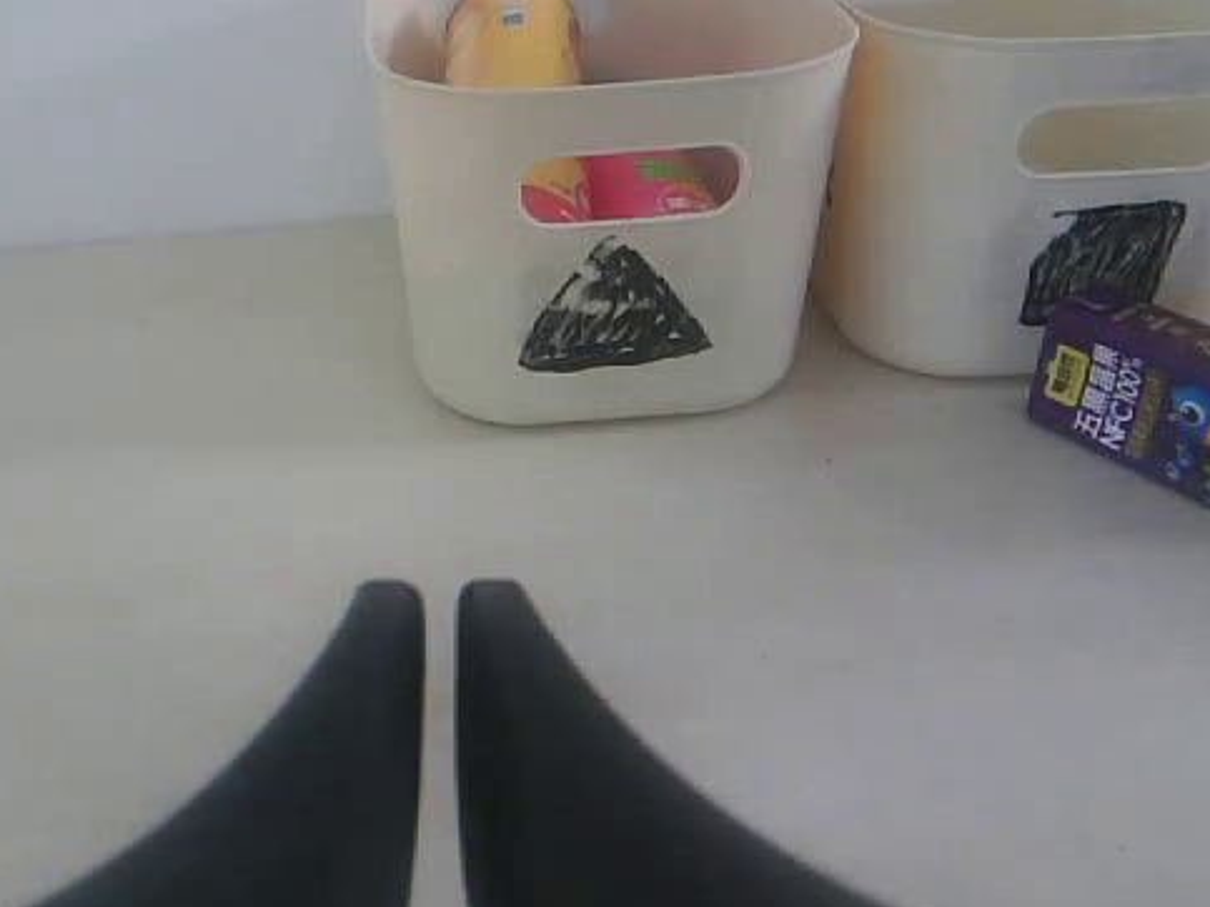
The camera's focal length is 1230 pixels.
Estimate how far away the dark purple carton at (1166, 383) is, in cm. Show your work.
Actual size ≈ 5.8 cm
Endpoints: (1131, 467), (1193, 320)
Apparent size = sqrt((1193 - 1131)^2 + (467 - 320)^2) = 160 px
Distance from the camera = focal length * actual size / apparent size = 1230 * 5.8 / 160 = 44.6 cm
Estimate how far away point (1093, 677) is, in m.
0.37
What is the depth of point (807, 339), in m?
0.55
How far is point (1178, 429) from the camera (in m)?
0.43
